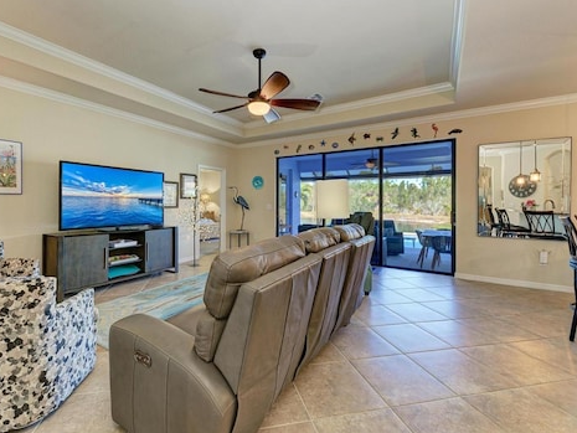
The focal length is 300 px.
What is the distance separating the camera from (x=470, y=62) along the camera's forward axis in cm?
329

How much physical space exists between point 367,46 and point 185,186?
405 cm

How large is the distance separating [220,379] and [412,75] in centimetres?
435

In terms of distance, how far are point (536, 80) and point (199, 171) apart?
545cm

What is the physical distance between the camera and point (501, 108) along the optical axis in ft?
15.7

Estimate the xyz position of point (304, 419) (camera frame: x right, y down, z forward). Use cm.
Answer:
(8, 116, 180)

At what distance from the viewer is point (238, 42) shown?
315cm

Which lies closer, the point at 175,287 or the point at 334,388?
the point at 334,388

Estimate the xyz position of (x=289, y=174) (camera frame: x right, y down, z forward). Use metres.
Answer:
(-0.02, -0.98, 6.88)

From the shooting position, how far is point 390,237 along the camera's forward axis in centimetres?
595

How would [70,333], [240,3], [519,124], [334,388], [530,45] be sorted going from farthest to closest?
[519,124] > [530,45] > [240,3] > [334,388] > [70,333]

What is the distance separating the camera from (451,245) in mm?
5389

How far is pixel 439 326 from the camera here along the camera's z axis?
3184 millimetres

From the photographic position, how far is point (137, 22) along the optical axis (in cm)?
270

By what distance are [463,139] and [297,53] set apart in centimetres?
324

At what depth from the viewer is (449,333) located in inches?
120

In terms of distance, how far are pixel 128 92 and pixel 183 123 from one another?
51.6 inches

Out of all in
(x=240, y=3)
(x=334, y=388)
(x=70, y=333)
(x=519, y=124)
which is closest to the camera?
(x=70, y=333)

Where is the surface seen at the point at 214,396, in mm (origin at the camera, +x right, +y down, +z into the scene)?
(-305, 713, 1211)

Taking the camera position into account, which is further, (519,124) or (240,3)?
(519,124)

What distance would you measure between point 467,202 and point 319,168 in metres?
2.71

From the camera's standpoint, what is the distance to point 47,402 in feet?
5.37

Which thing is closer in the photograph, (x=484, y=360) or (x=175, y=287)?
(x=484, y=360)
